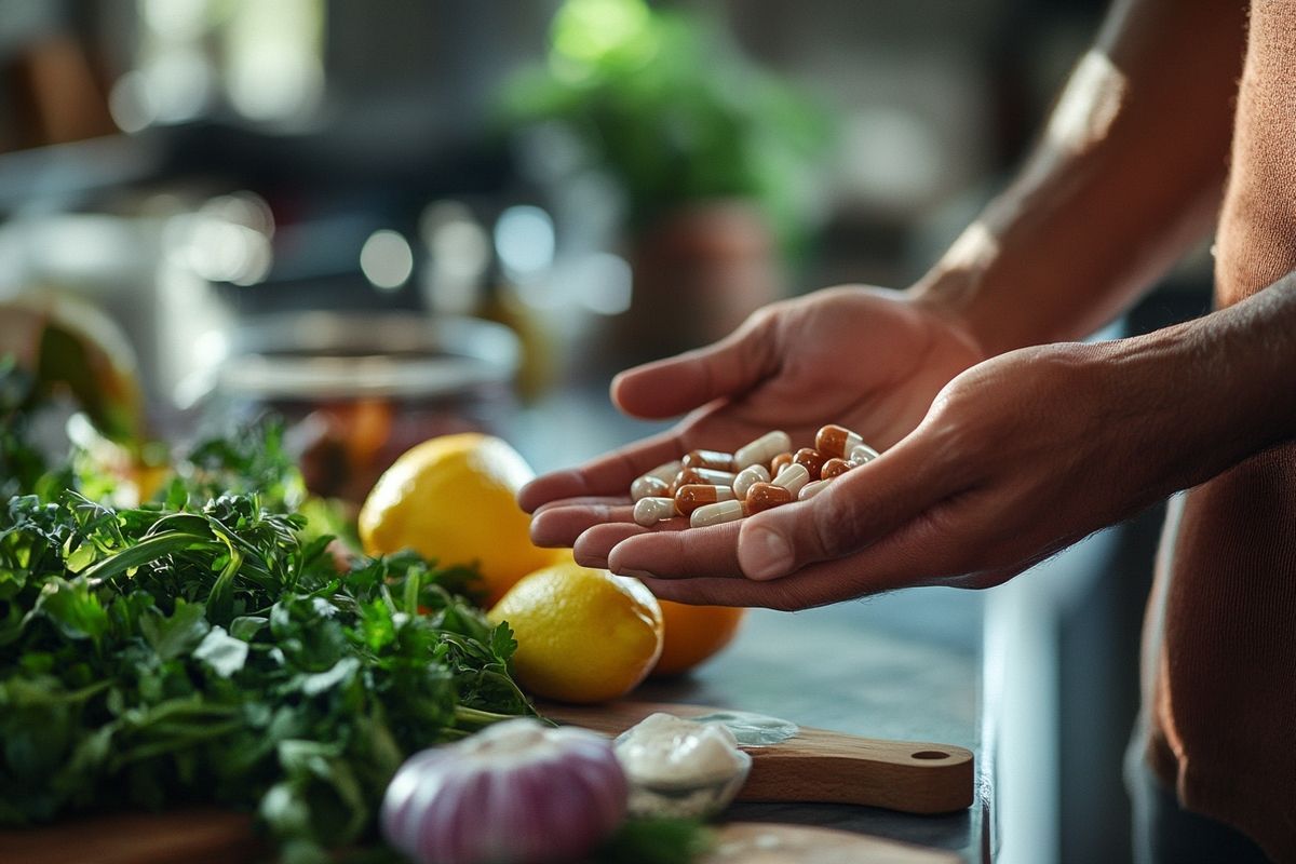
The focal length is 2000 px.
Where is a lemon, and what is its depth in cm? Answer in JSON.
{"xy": [458, 508], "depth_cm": 63.0}
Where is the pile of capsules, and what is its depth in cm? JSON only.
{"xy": [746, 476], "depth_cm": 60.7}
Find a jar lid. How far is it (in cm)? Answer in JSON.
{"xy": [365, 356], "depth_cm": 81.1}
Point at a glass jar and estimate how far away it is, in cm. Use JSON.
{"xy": [368, 385], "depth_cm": 74.0}
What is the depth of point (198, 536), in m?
0.543
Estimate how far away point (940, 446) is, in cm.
52.5
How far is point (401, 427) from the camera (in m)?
0.747
